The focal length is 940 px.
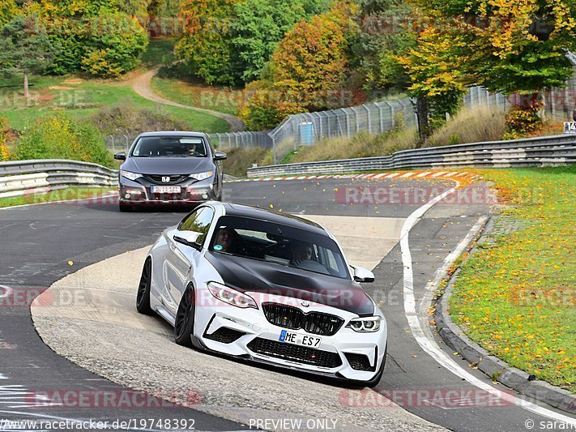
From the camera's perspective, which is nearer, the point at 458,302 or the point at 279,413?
the point at 279,413

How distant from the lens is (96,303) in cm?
1111

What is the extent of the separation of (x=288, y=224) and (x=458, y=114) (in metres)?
40.4

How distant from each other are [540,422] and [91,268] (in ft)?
25.4

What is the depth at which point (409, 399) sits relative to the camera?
28.4 ft

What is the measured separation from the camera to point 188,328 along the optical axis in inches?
354

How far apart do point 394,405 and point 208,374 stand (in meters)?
1.72

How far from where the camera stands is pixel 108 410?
651cm

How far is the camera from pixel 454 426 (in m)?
7.77

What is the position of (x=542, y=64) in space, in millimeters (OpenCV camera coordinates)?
(10582, -6302, 38972)

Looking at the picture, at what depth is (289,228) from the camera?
34.6ft

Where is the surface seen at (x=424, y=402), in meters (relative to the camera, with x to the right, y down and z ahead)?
(1.25, 1.71, 8.58)

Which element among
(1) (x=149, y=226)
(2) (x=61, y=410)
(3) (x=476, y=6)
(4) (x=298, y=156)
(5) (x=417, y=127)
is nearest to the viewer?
(2) (x=61, y=410)

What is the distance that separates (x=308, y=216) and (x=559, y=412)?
14441 millimetres

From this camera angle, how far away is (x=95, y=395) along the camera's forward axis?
6793 mm

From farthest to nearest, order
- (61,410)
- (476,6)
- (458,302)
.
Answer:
(476,6) > (458,302) > (61,410)

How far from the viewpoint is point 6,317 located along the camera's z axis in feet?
31.7

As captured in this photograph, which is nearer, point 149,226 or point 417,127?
point 149,226

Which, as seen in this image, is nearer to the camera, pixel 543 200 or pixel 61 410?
pixel 61 410

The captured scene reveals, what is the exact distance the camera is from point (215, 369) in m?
8.11

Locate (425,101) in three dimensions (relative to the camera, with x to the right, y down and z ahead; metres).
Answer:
(7.89, -6.54, 53.71)

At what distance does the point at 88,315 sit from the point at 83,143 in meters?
42.0

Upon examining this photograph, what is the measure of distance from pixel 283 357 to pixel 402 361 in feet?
7.11
